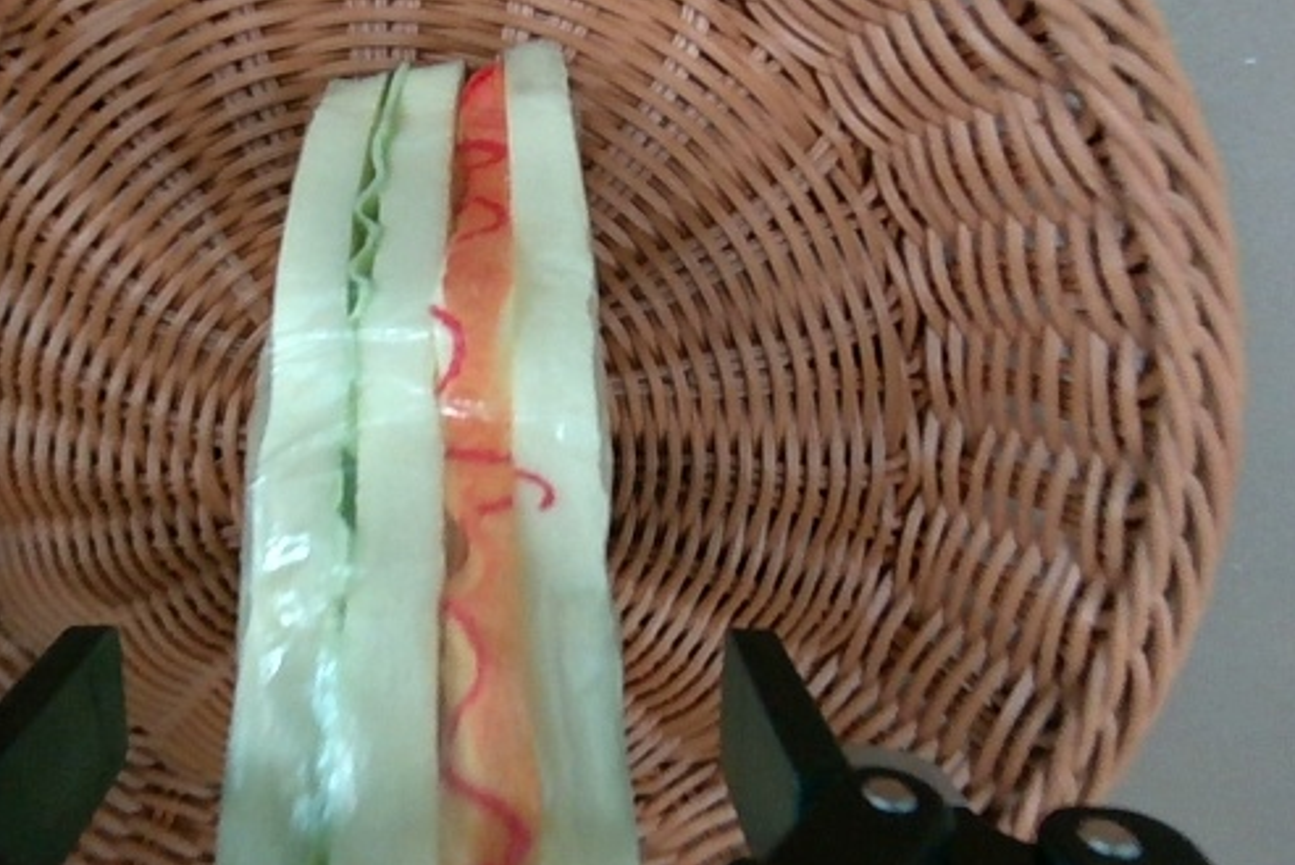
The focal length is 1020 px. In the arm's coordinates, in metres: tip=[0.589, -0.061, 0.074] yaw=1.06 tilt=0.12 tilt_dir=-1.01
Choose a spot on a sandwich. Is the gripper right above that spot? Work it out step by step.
Sandwich: at (424, 542)
Spot straight below the gripper: (430, 645)
Error right in the image ≈ 0.003 m
Error up in the image ≈ 0.030 m
Image right, in the arm's axes = (cos(yaw), sin(yaw)) = (cos(1.06), sin(1.06)) = (0.489, 0.872)
Image up, in the arm's axes = (-sin(yaw), cos(yaw)) = (-0.872, 0.489)
Move = error right * image right + error up * image up = 0.003 * (0.489, 0.872) + 0.030 * (-0.872, 0.489) = (-0.025, 0.017) m
Target = tip + move = (0.589, -0.061) + (-0.025, 0.017) = (0.564, -0.044) m
Length of the move = sqrt((-0.025)^2 + 0.017^2) = 0.030 m
Lined up (within 0.02 m)? 0.030 >= 0.02, so no
